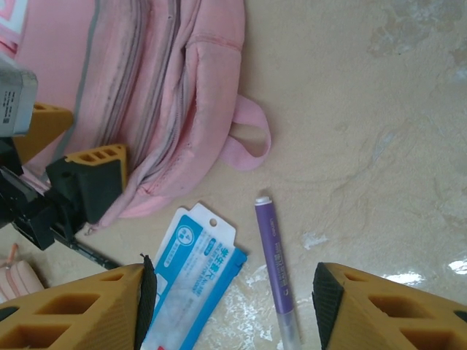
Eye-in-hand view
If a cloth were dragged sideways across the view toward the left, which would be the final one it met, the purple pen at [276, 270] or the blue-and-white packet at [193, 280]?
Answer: the blue-and-white packet
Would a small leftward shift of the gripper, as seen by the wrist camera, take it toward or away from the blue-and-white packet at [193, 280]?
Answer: toward
